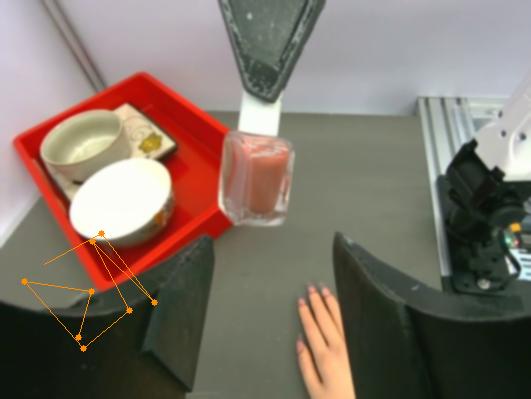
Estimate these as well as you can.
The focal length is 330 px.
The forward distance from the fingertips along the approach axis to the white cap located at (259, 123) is 1.9 centimeters.
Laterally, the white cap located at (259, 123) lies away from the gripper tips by 0.5 centimeters left.
